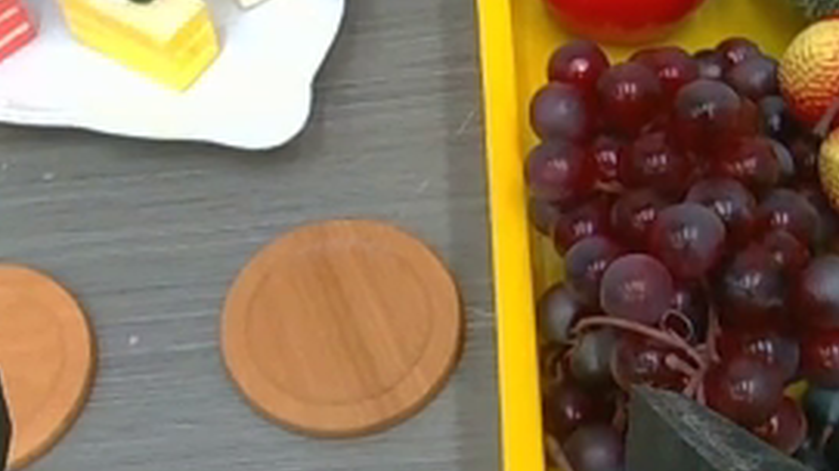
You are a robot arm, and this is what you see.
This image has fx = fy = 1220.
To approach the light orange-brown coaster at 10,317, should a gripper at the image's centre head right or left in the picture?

left

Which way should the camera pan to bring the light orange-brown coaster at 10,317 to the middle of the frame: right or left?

left

